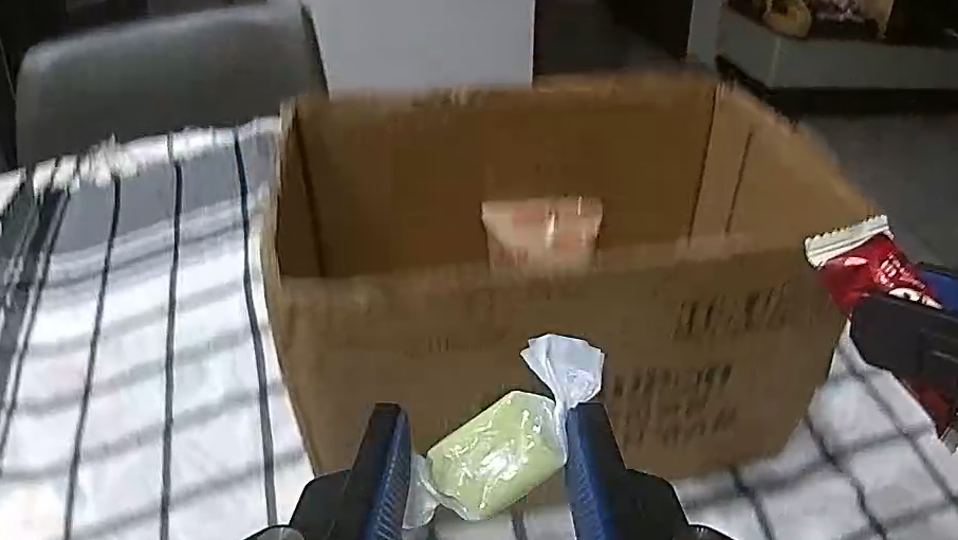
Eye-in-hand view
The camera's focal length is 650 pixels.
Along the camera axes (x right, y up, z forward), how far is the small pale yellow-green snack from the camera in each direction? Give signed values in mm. (3, -36, 117)
